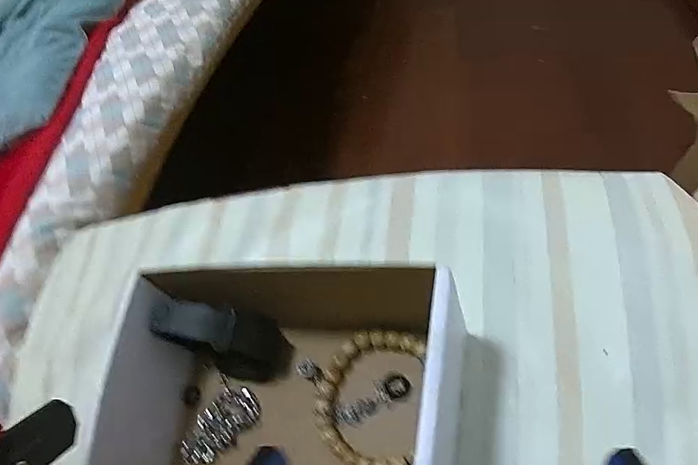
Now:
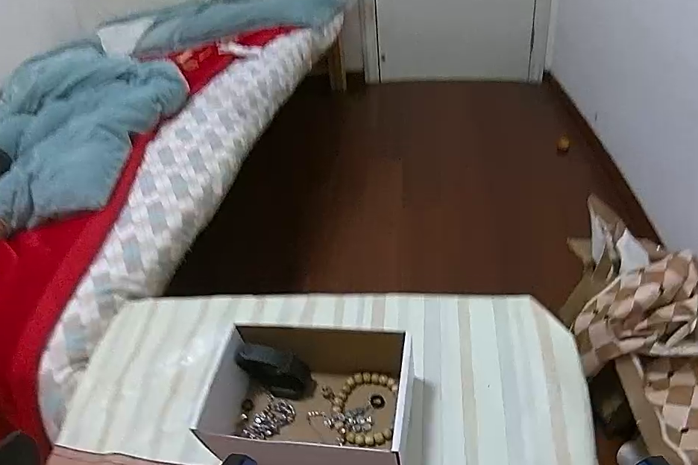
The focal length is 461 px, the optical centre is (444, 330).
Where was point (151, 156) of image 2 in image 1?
[112, 43]
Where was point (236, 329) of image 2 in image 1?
[148, 280]
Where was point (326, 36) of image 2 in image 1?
out of view
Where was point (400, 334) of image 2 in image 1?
[428, 270]
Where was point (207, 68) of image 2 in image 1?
out of view
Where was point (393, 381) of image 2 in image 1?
[422, 347]
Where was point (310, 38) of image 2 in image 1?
out of view
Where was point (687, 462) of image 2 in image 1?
out of view
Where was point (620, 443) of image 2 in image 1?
out of view
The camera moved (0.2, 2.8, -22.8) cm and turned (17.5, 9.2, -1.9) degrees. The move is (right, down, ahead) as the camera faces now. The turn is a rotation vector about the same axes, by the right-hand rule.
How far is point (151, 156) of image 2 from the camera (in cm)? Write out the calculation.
Match in image 1: (112, 43)
Lens distortion: too large to triangulate
Depth by eye ≈ 71.5 cm
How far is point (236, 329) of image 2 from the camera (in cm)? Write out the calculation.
Match in image 1: (148, 280)
Lens distortion: too large to triangulate
Depth by eye ≈ 41.7 cm
